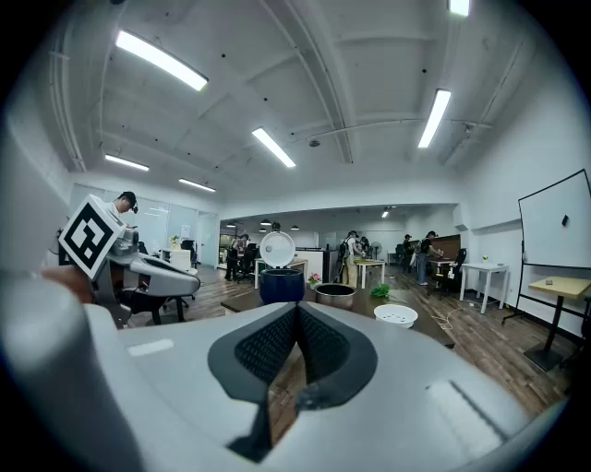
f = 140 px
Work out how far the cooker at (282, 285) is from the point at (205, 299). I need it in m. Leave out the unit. 2.51
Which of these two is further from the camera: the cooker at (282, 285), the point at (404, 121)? point at (404, 121)
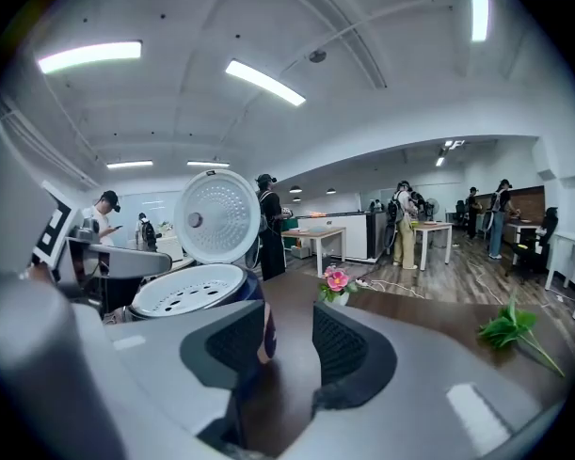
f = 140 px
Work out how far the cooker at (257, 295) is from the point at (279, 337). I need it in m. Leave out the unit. 0.22
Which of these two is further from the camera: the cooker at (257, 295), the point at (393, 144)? point at (393, 144)
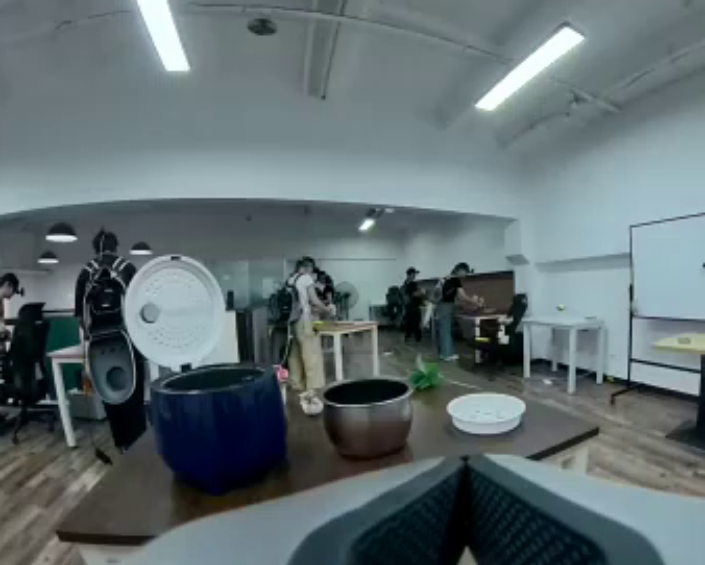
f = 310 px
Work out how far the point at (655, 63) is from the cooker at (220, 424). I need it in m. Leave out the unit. 3.44
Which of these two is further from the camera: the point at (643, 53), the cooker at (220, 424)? point at (643, 53)
